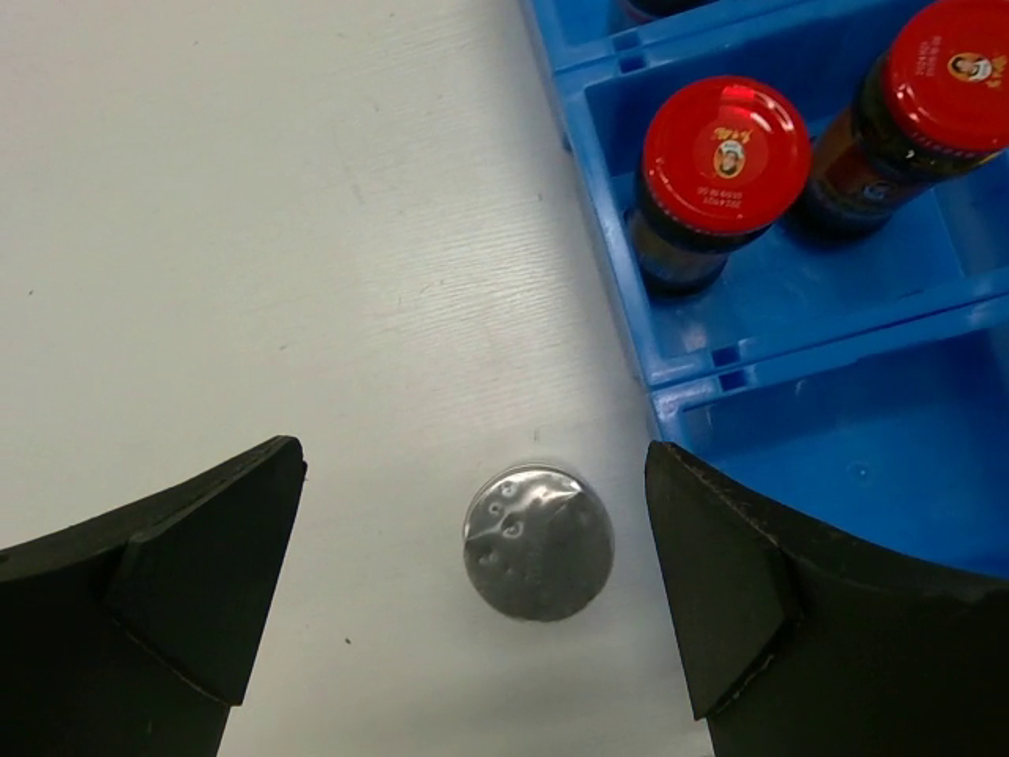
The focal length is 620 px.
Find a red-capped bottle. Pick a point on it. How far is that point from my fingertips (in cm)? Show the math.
Where the fingertips would meet: at (470, 454), depth ≈ 14.9 cm
Red-capped bottle: at (727, 145), depth ≈ 24.5 cm
Forward = object depth - fingertip depth = 24.5 - 14.9 = 9.6 cm
Right of the fingertips ≈ 9.9 cm
Down from the fingertips ≈ -11.2 cm
Straight-line distance = √(forward² + right² + down²) = √(9.6² + 9.9² + (-11.2)²) = 17.8 cm
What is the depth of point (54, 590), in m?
0.07
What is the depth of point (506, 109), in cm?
40.2
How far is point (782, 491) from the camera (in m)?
0.36
